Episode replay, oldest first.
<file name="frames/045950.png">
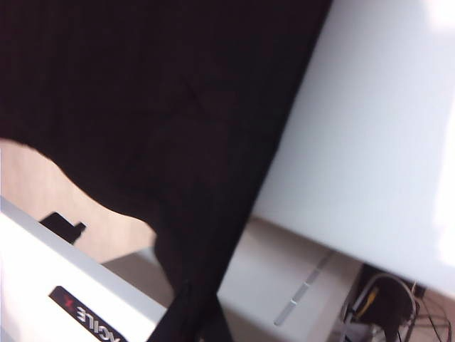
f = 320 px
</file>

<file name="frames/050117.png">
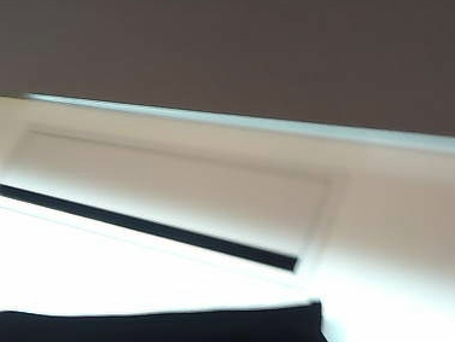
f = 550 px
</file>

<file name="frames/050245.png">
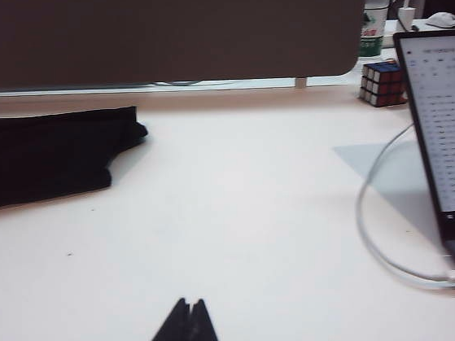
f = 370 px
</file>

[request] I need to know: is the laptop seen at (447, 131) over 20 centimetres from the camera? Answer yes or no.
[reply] Yes.
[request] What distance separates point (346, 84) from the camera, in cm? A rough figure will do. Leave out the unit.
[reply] 74
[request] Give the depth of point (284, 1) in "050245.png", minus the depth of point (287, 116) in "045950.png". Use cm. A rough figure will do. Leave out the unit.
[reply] 49
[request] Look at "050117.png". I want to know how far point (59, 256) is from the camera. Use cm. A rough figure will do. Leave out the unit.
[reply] 53
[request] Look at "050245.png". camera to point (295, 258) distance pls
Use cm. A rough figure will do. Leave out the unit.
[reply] 33
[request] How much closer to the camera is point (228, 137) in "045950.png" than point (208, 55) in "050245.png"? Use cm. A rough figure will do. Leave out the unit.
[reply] 54
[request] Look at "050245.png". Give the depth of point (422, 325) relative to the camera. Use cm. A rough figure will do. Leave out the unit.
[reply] 26
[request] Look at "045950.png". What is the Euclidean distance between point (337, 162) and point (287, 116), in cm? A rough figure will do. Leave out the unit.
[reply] 3
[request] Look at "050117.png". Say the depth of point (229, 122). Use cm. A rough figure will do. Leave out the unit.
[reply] 58
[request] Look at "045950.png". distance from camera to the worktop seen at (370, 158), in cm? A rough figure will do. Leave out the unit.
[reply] 14
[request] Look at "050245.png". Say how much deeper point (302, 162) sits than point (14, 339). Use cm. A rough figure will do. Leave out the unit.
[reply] 21
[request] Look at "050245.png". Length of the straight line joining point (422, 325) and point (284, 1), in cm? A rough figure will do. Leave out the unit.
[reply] 56
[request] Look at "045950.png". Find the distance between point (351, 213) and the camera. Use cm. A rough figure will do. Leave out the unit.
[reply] 14
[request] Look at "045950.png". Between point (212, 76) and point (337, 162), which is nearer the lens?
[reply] point (337, 162)
